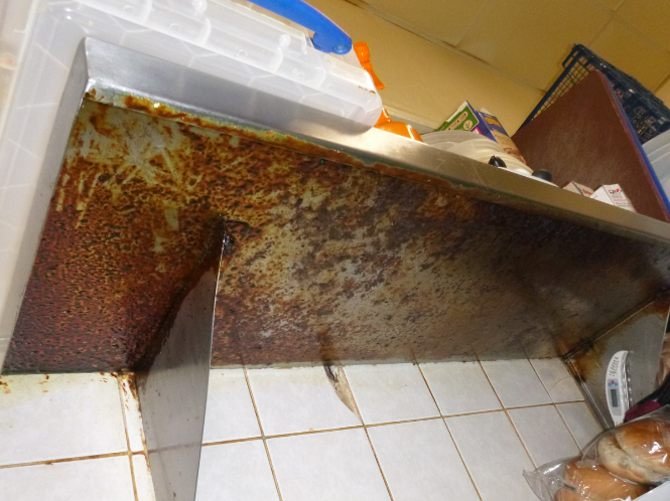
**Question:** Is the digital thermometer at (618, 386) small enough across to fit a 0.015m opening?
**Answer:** No

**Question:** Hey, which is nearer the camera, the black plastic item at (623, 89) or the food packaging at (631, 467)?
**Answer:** food packaging

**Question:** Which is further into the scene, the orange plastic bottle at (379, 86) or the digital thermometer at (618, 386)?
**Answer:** digital thermometer

